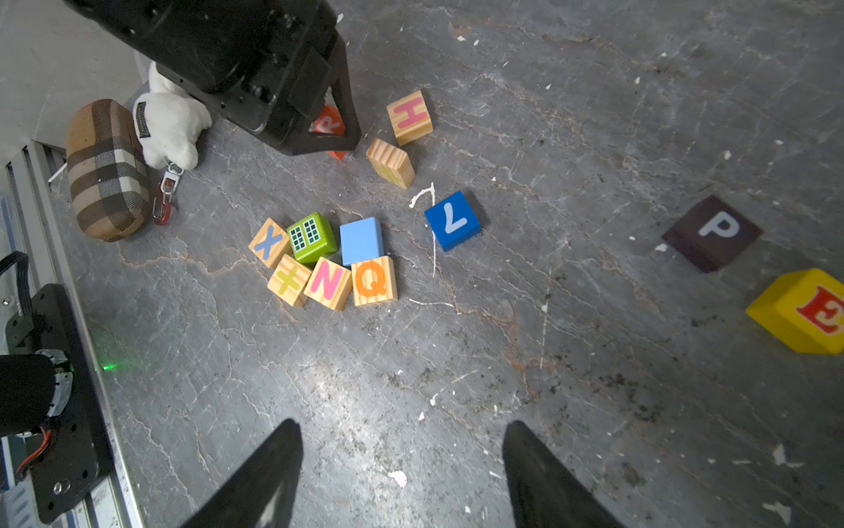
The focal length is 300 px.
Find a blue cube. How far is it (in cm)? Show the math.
Position in the image: (452, 218)
Opposite edges: (441, 201), (464, 240)
Apparent span = √((464 − 441)² + (240 − 201)²) = 45 px
Physical span ≈ 3.1 cm
Distance = focal length × physical span ÷ apparent span = 300 × 3.1 ÷ 45 = 20.7 cm
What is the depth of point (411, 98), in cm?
23.6
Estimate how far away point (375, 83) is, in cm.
26.6
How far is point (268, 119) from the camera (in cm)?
13.5
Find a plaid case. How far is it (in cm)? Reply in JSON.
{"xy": [107, 169], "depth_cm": 28.3}
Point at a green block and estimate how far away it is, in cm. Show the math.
Position in the image: (312, 237)
Opposite edges: (304, 218), (318, 258)
Apparent span = √((318 − 304)² + (258 − 218)²) = 42 px
Physical span ≈ 3.2 cm
Distance = focal length × physical span ÷ apparent span = 300 × 3.2 ÷ 42 = 22.9 cm
